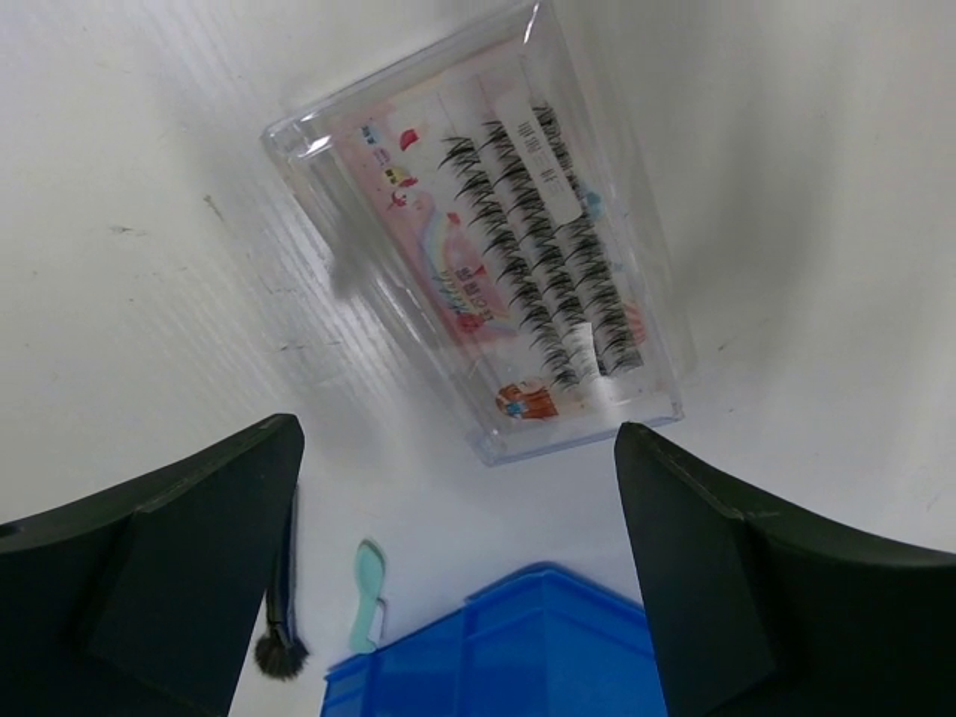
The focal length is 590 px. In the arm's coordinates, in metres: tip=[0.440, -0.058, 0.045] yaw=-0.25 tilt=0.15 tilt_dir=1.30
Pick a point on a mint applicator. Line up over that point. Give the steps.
Mint applicator: pixel (366, 590)
Going straight down, the gripper lands at: (457, 354)
Error right in the picture ≈ -0.045 m
Error up in the picture ≈ -0.146 m
Picture right, in the arm's axes = (cos(yaw), sin(yaw)) = (cos(-0.25), sin(-0.25)) = (0.969, -0.247)
Picture up, in the arm's axes = (-sin(yaw), cos(yaw)) = (0.247, 0.969)
Move = error right × picture right + error up × picture up = -0.045 × (0.969, -0.247) + (-0.146) × (0.247, 0.969) = (-0.080, -0.130) m
Target = tip + move = (0.440, -0.058) + (-0.080, -0.130) = (0.360, -0.188) m
Distance to move = √((-0.080)² + (-0.130)²) = 0.153 m
Lined up already (within 0.02 m)? 0.153 ≥ 0.02, so no
